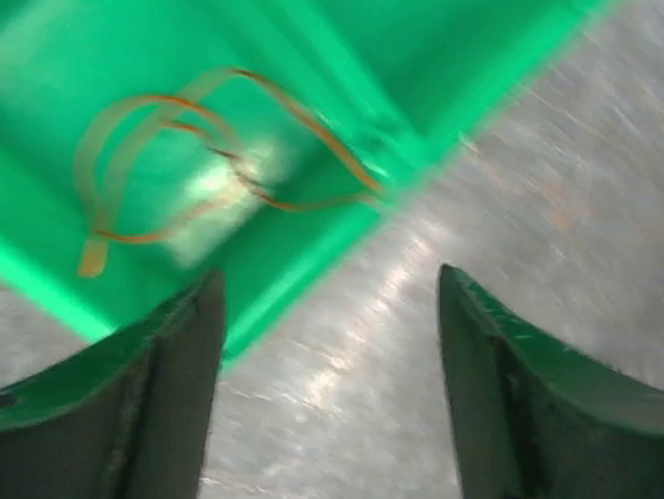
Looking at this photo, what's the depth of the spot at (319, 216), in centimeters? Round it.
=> ~28 cm
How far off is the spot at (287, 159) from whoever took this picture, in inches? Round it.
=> ~12 in
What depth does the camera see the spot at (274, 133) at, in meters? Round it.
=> ~0.29 m
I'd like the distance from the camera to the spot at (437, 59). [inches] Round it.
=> ~11 in
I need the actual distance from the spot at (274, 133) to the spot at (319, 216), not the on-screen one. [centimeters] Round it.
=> ~4 cm
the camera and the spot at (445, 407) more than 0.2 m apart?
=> yes
